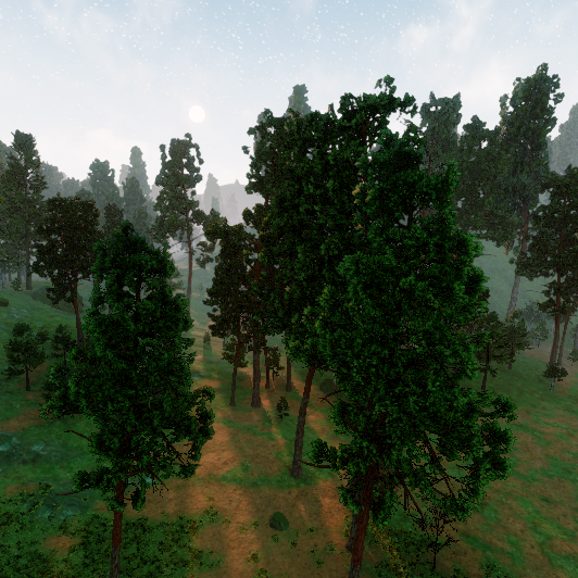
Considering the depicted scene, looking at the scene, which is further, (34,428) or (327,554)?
(34,428)

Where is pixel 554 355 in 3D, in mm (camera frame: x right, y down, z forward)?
(50087, 12507, 66435)

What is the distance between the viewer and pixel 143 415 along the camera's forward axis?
16.3m

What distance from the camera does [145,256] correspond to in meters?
16.8

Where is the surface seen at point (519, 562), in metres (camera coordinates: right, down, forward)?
(19.09, 22.57, 29.28)

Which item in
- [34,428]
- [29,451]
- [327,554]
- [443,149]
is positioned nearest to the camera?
[327,554]

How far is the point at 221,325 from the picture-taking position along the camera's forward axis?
45471 millimetres

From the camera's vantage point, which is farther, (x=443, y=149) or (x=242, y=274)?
(x=443, y=149)

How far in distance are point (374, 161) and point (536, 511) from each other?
39.6 meters

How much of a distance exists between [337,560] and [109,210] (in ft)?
236

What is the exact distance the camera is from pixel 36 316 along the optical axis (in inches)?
2482

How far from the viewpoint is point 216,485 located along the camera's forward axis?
114 ft

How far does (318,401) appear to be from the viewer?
55860 mm

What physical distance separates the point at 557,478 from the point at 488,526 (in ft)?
48.5

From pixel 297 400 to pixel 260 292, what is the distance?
30.0 m

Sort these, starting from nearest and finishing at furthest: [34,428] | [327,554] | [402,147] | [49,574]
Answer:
[402,147] → [49,574] → [327,554] → [34,428]

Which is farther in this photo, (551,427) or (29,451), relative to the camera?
(551,427)

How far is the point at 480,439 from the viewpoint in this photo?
1502 centimetres

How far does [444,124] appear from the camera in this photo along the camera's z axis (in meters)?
75.4

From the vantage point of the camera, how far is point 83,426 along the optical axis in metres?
38.4

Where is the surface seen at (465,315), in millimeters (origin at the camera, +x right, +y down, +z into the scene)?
(8366, 1237, 16627)

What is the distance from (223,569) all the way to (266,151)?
152 feet

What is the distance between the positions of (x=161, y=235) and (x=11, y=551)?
56.2 m
